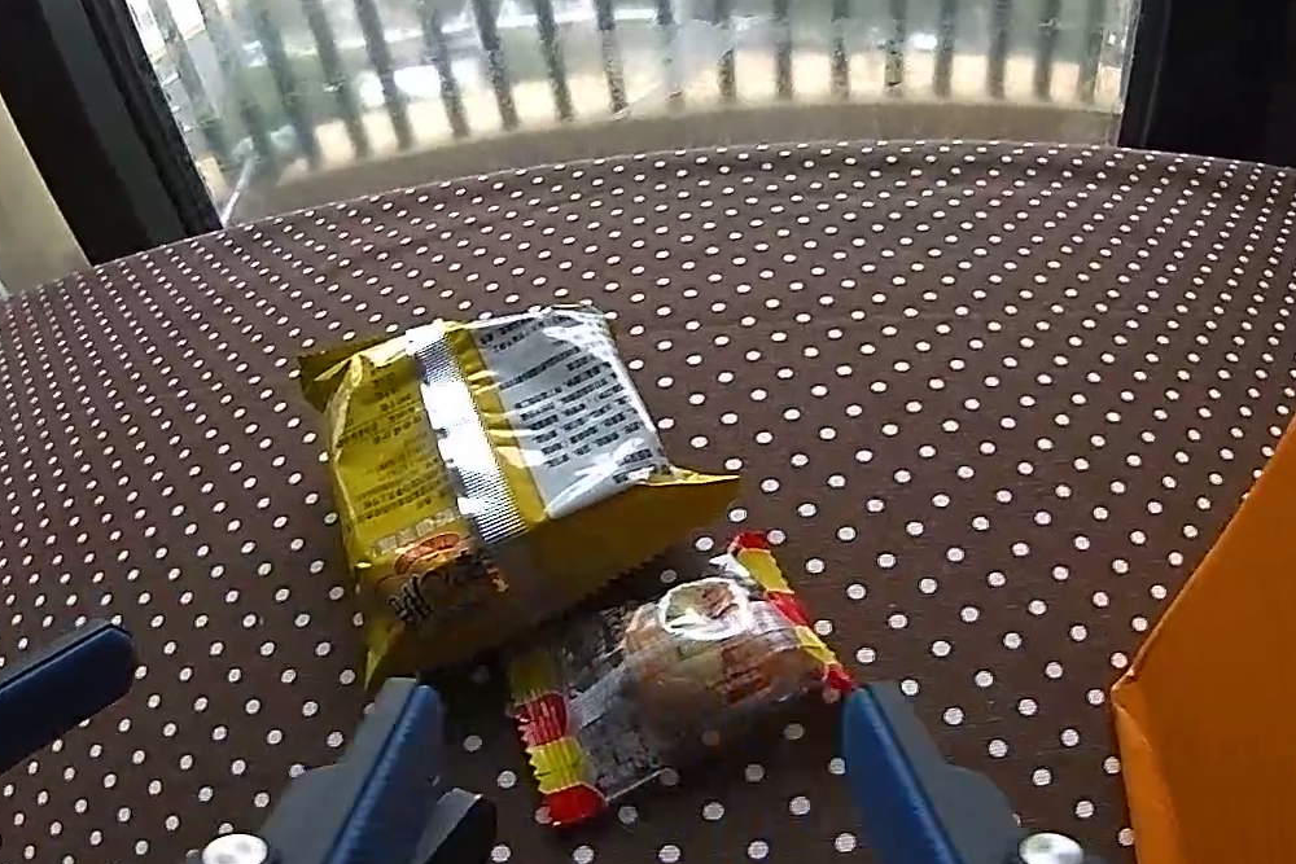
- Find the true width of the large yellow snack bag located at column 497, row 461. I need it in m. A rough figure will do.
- 0.07 m.
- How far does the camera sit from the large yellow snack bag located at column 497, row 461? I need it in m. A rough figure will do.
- 0.17 m.
